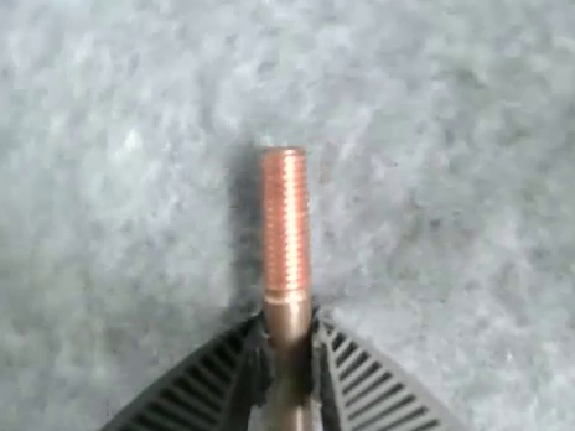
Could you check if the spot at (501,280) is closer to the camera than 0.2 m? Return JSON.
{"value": true}
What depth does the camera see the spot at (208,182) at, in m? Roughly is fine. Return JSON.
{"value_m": 0.12}
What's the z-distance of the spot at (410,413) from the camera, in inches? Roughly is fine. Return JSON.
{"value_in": 4}
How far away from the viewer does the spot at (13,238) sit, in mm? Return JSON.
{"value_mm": 131}
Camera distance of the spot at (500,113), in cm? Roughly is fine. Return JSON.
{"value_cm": 11}
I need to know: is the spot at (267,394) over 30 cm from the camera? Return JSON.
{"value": false}
